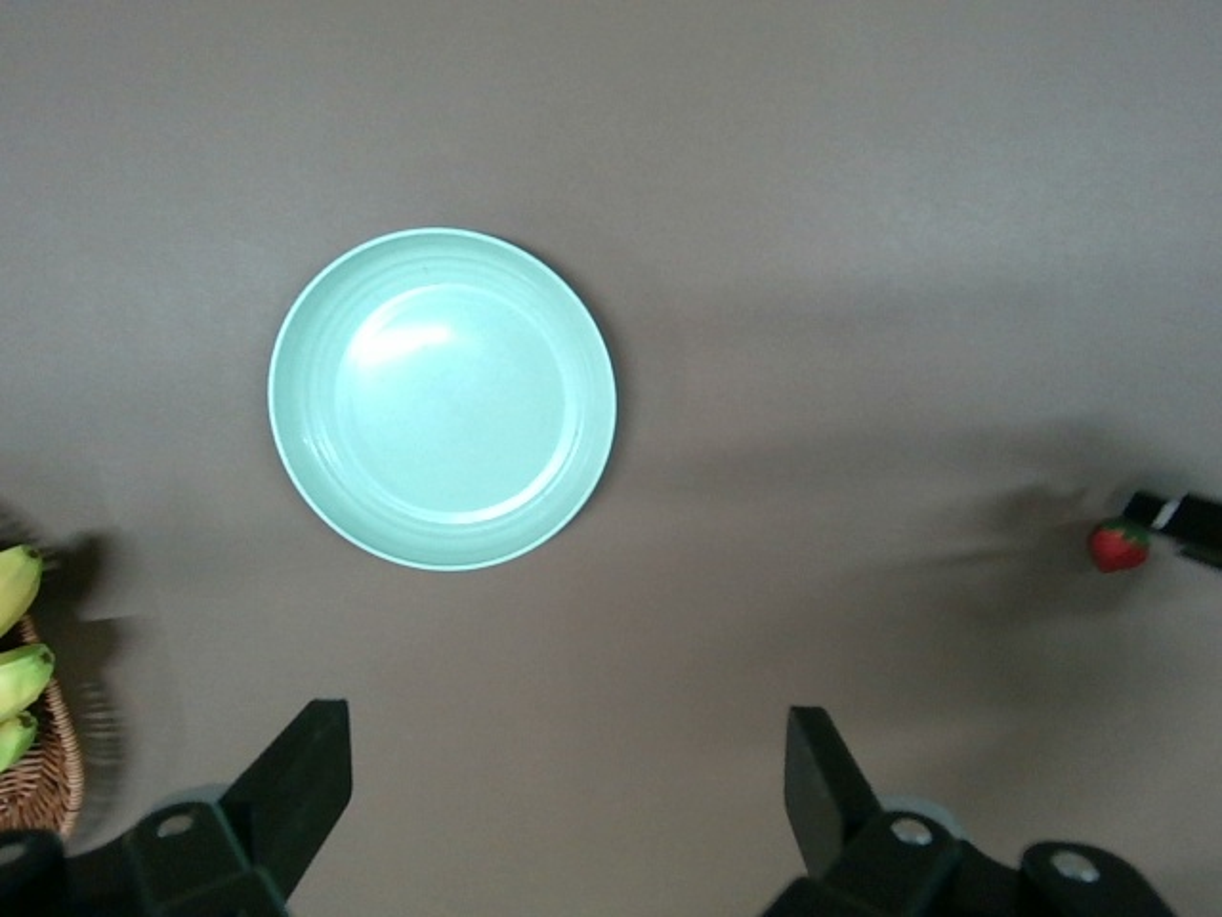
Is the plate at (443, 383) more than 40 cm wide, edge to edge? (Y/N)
N
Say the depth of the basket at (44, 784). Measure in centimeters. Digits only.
47.3
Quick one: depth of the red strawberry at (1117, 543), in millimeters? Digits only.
484
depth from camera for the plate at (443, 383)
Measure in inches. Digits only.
17.5
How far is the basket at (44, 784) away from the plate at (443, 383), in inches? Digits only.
14.5
